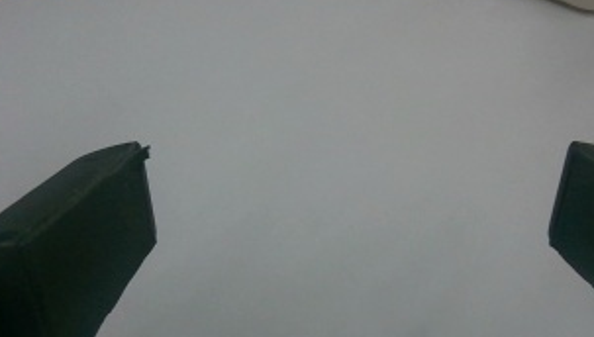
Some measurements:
Question: How far into the scene is pixel (336,67), counting from the camera? (in centimetres)
Answer: That's 29.2 cm.

Question: Estimate the distance between the camera and pixel (434,106). (in centimetres)
Answer: 26.3 cm.

Question: Please report the distance between the lens and pixel (273,218). (in centimetres)
Answer: Roughly 20.3 cm from the viewpoint.

Question: Which is farther away in this picture, pixel (434,300) or pixel (149,93)?
Answer: Pixel (149,93) is further.

Question: For the log: distance between pixel (273,218) and pixel (434,106)? (in centimetres)
Answer: I'd say 13.0 cm.

Question: Find the distance between pixel (587,79) and the camera. (in centimetres)
Answer: Somewhere near 28.5 cm.

Question: How far back from the lens is pixel (102,116)? (in centimetres)
Answer: 25.5 cm or so.

